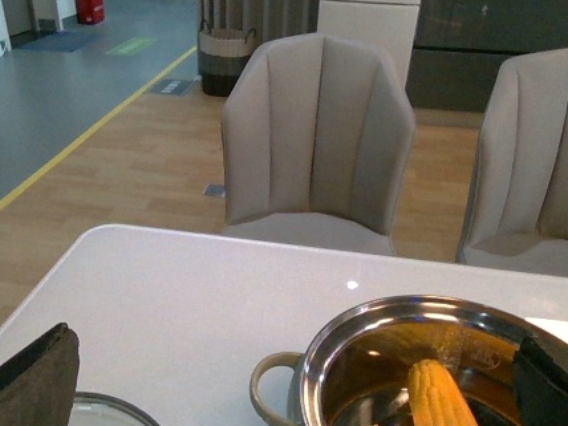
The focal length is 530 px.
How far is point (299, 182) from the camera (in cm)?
148.1
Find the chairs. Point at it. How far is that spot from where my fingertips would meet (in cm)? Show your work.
Where the fingertips would meet: at (290, 349), depth ≈ 10.2 cm
Chairs: at (319, 136), depth ≈ 142.5 cm
Forward = object depth - fingertip depth = 142.5 - 10.2 = 132.3 cm
Right of the fingertips ≈ 19.2 cm
Down from the fingertips ≈ -29.4 cm
Distance = √(forward² + right² + down²) = √(132.3² + 19.2² + (-29.4)²) = 136.9 cm
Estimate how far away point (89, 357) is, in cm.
60.5
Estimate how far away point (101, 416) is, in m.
0.524
